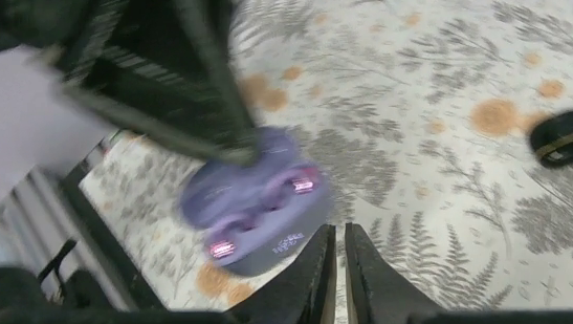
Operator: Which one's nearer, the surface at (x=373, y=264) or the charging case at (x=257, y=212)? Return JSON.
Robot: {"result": "surface at (x=373, y=264)"}
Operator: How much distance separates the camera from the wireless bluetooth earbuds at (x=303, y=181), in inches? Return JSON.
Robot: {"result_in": 7.9}
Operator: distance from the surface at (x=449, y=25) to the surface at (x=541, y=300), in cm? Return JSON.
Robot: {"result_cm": 28.9}
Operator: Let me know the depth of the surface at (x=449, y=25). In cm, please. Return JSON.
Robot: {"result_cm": 46.1}
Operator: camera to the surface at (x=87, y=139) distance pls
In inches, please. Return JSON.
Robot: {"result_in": 27.0}
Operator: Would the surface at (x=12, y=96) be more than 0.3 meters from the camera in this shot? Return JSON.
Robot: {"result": true}
